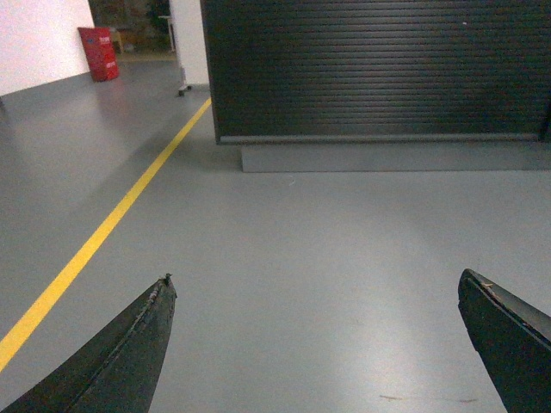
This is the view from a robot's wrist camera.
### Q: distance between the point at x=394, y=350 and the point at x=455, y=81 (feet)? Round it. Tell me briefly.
The distance is about 3 feet.

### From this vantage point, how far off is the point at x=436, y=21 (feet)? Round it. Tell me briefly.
That's 4 feet.

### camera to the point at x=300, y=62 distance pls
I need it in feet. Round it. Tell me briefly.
That's 4 feet.

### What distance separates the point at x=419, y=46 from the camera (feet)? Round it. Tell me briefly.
The camera is 4 feet from the point at x=419, y=46.

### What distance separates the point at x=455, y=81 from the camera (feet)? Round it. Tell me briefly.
About 4 feet from the camera.

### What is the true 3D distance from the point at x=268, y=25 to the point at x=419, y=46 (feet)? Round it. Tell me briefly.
Looks like 2 feet.

